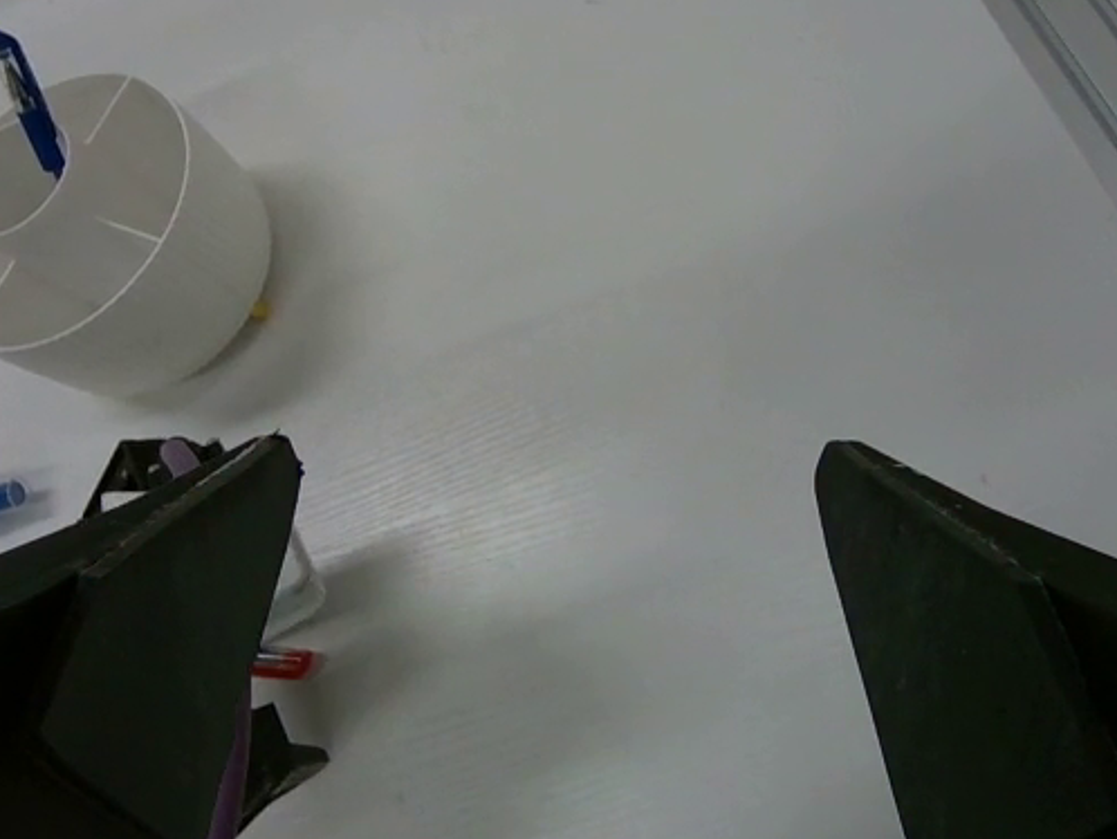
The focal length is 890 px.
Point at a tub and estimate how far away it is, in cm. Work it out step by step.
Location: (95, 238)
Opposite edges: (48, 378), (150, 84)
Apparent size = sqrt((150 - 48)**2 + (378 - 84)**2) = 311 px
True size ~ 14.7 cm
Distance from the camera = focal length * true size / apparent size = 890 * 14.7 / 311 = 42.1 cm
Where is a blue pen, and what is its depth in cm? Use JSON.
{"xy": [23, 104], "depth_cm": 37.9}
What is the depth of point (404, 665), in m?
0.38
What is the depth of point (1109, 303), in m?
0.36
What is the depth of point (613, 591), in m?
0.37
